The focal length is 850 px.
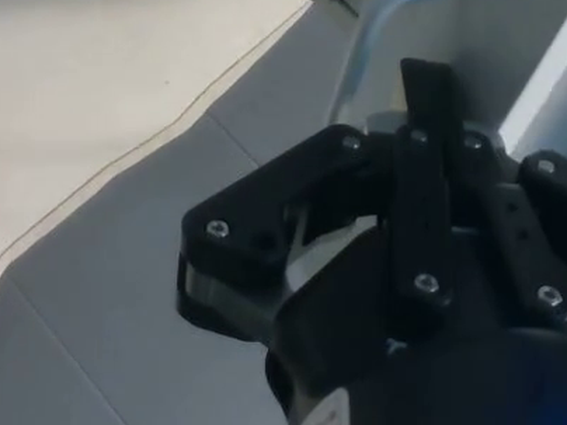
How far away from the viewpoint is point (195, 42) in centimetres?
61.4

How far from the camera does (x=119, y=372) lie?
1.227m

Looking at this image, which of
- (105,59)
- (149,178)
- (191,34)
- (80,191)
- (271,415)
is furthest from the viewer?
(149,178)

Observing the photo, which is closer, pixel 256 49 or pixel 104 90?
pixel 104 90

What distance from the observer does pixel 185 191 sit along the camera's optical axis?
1.300m

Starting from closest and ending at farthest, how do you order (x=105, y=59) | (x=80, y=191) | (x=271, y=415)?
(x=105, y=59) < (x=80, y=191) < (x=271, y=415)

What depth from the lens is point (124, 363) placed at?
4.036 feet

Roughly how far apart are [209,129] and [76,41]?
0.798 m

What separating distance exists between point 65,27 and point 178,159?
0.807 metres

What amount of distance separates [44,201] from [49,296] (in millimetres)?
678

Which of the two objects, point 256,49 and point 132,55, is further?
point 256,49

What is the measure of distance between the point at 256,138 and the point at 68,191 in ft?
2.239

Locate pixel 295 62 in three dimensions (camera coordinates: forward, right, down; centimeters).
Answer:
(134.0, 1.9, -23.6)

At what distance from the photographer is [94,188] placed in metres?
0.665

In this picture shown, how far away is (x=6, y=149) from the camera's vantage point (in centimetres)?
55.9

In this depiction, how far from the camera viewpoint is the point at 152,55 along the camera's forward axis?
23.22 inches

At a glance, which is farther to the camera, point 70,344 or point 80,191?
point 70,344

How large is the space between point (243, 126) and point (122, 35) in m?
0.767

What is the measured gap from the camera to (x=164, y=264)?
127.0cm

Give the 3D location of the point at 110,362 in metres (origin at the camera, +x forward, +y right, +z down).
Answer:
(1.233, -0.248, 0.216)

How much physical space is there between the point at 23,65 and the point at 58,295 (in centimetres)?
81.0

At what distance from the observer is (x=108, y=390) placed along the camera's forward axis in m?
1.220

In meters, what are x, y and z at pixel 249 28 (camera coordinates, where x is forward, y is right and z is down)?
(0.648, -0.026, -0.139)
